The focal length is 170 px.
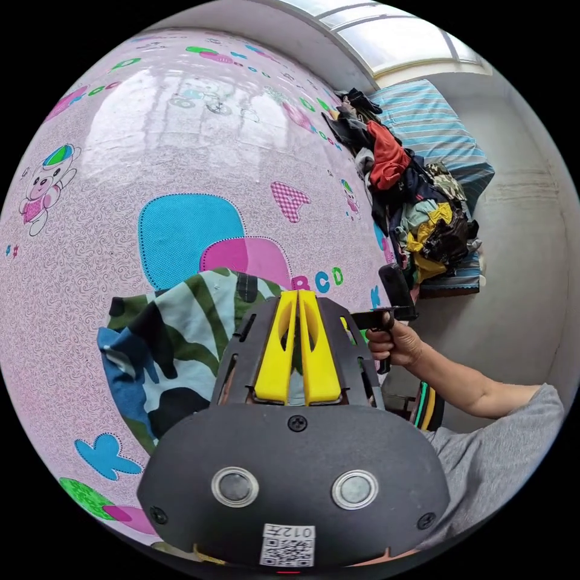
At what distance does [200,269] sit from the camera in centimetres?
19.4

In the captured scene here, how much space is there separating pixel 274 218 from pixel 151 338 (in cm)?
25.9

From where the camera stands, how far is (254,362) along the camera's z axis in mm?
72

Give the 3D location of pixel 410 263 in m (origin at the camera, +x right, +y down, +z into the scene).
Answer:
(0.757, -0.200, 0.925)

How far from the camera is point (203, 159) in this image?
19.6 cm

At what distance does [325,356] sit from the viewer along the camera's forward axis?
0.249ft

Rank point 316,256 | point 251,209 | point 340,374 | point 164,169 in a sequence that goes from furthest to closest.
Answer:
point 316,256 > point 251,209 > point 164,169 > point 340,374

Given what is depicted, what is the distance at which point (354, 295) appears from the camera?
0.453 metres

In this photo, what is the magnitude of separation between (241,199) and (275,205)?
0.070m

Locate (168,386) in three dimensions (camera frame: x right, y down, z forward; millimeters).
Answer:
(-114, 83, 116)

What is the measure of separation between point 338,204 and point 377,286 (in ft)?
1.080

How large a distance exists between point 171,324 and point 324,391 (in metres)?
0.126

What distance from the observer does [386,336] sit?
0.797 ft

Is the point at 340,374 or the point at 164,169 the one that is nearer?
the point at 340,374

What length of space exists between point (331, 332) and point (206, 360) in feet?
0.386

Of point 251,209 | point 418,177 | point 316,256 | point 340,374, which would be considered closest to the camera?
point 340,374

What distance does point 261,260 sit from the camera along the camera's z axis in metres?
0.259

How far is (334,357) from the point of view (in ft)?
0.247

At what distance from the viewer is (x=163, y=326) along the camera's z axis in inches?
4.44

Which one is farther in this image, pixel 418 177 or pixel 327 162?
pixel 418 177

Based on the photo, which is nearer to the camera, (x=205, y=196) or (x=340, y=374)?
(x=340, y=374)

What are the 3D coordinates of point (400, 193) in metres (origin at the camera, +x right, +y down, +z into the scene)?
(0.650, -0.609, 0.787)

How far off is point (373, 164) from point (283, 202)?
0.696 m
